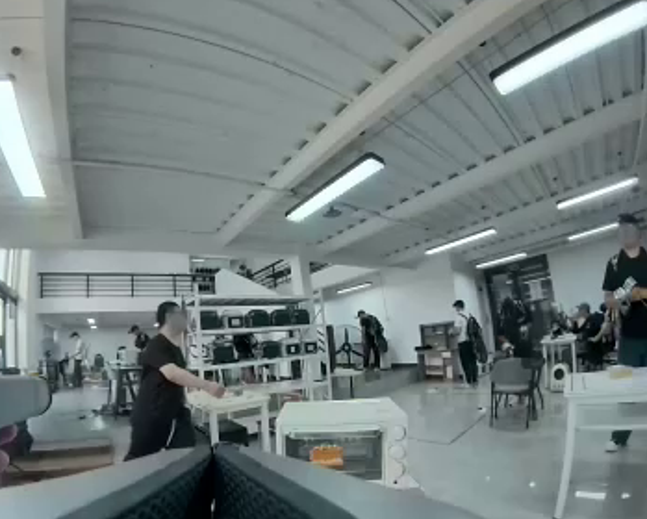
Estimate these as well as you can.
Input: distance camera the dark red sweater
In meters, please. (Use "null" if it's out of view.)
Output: null
